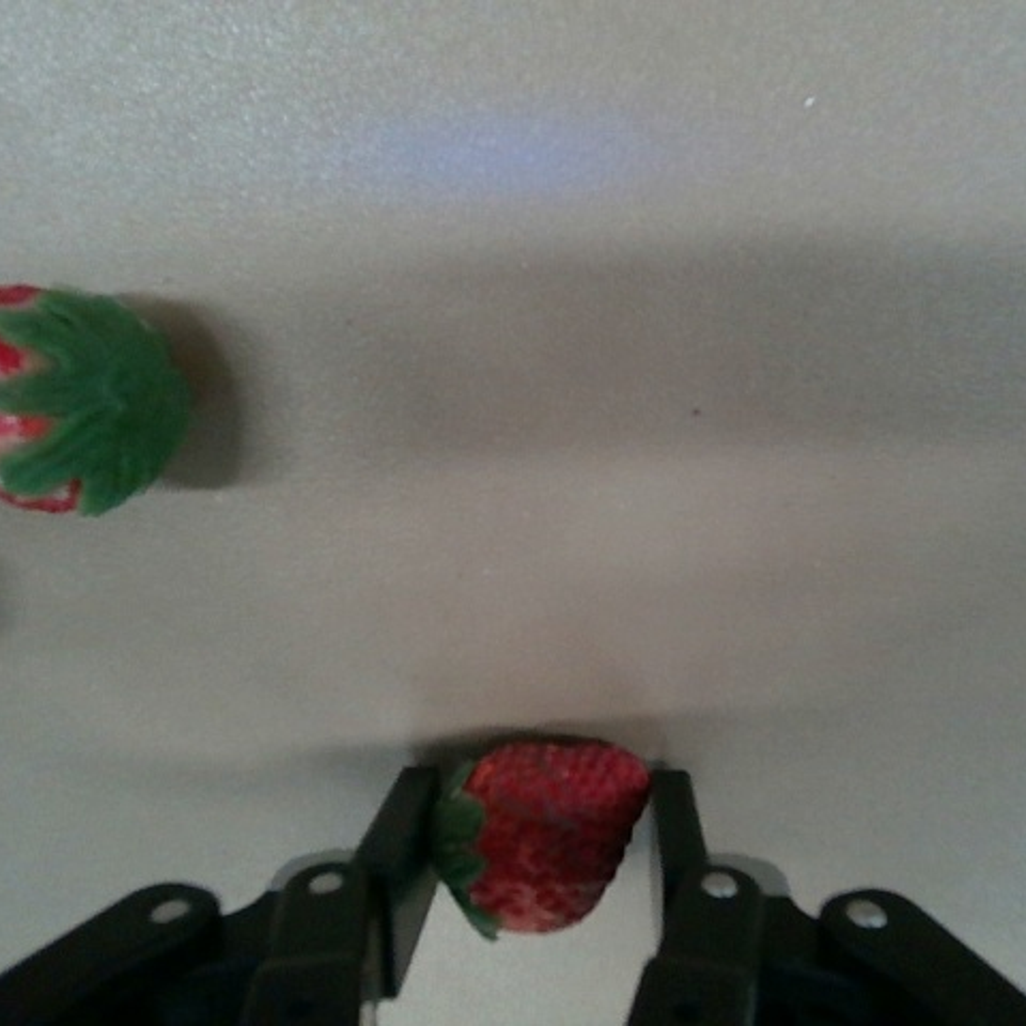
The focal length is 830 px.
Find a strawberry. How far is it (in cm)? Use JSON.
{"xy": [54, 396], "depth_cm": 10.4}
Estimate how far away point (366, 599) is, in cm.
14.3
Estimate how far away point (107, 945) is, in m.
0.102
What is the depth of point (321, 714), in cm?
15.2
